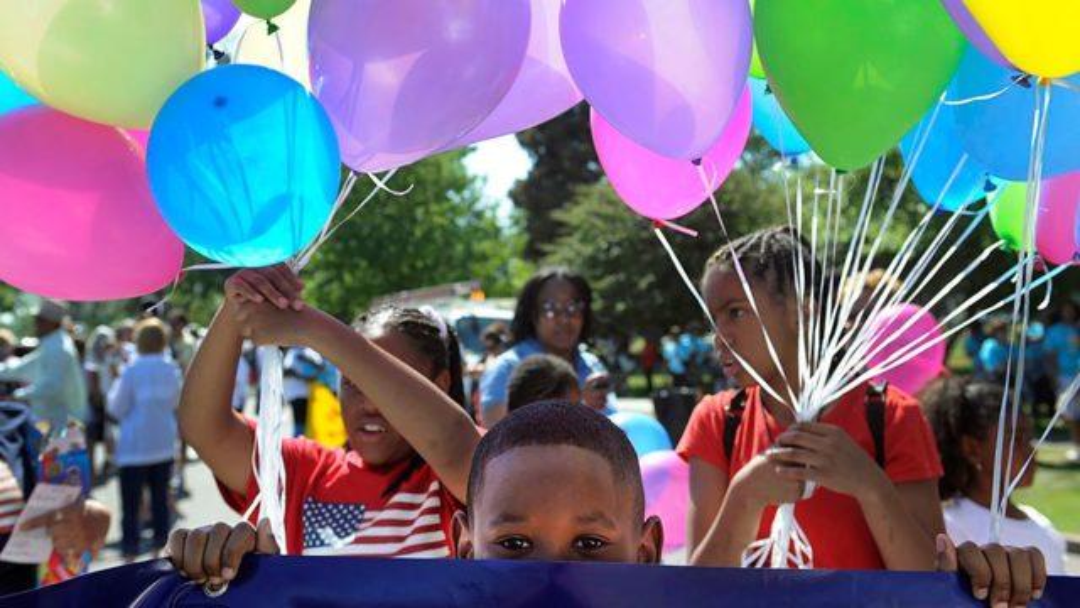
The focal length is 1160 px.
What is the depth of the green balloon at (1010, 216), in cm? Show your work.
Edges: (1015, 181), (1011, 249)
Real size ≈ 19.7 cm
Size in pixels = √((1015 − 1011)² + (249 − 181)²) = 68 px
Depth = focal length × real size / size in pixels = 1160 × 19.7 / 68 = 336.1 cm
